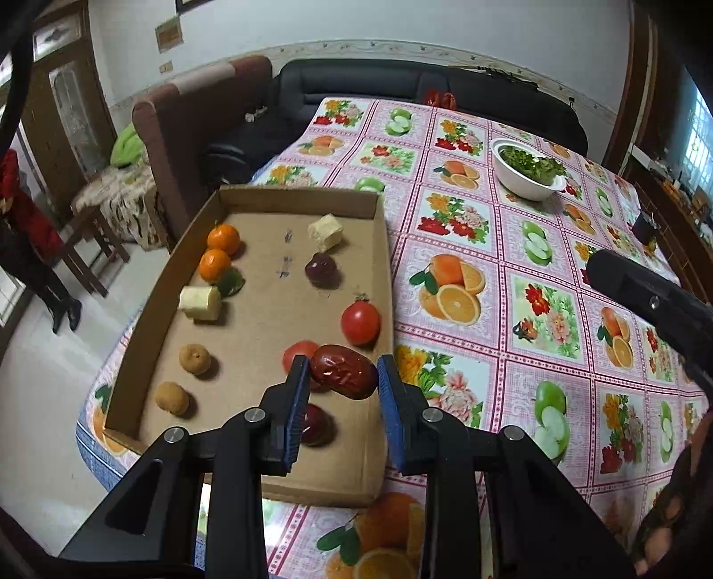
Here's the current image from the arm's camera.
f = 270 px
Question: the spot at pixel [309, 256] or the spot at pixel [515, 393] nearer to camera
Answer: The spot at pixel [515, 393], I think.

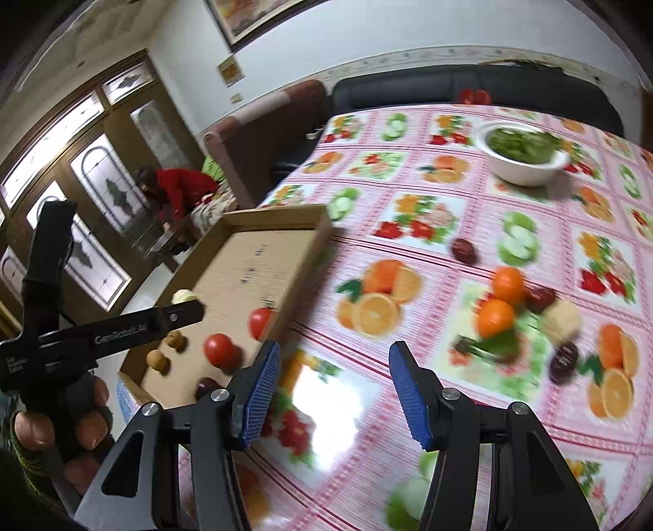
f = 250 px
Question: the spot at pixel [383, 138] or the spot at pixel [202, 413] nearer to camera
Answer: The spot at pixel [202, 413], I think.

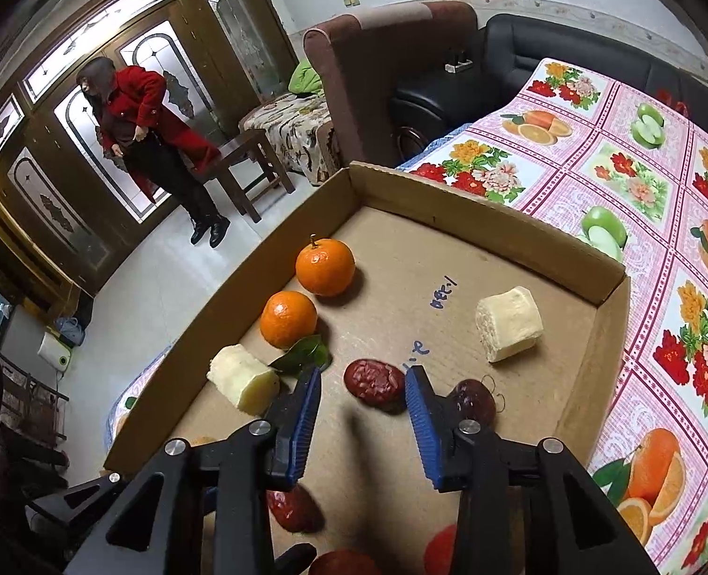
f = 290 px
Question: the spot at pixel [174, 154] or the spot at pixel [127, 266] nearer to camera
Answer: The spot at pixel [174, 154], I think.

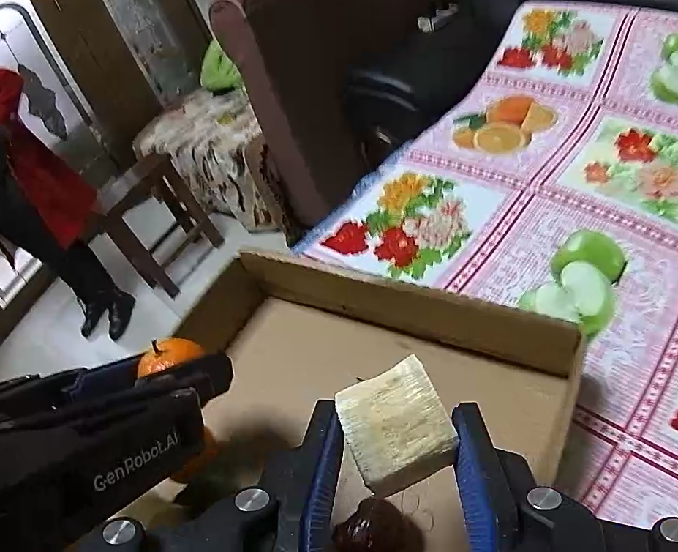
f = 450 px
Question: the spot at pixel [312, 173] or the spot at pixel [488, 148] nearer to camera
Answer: The spot at pixel [488, 148], I think.

